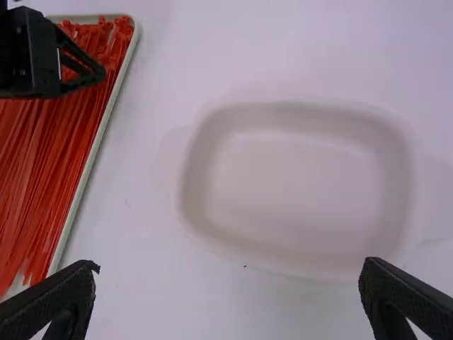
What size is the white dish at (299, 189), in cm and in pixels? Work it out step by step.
True size ≈ 18.6 cm
Edges: (180, 190), (417, 192)
Apparent size = √((417 - 180)² + (192 - 190)²) = 237 px
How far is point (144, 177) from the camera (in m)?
0.301
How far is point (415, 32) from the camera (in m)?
0.281
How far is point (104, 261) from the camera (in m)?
0.282
